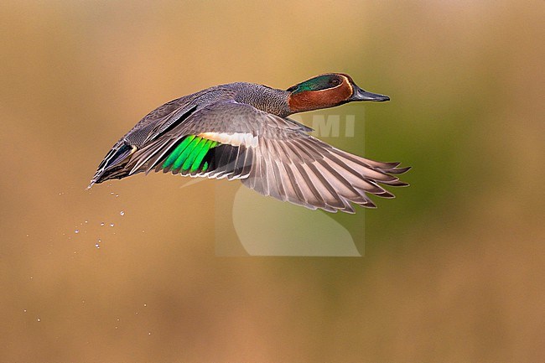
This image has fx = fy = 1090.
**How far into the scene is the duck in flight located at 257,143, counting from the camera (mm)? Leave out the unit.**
1228

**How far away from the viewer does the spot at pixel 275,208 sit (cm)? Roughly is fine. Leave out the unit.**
175

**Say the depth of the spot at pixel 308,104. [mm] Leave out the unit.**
1327

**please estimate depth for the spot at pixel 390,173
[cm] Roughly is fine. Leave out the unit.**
117

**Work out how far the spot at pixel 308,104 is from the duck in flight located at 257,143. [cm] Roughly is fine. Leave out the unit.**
13

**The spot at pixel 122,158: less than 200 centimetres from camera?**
Yep

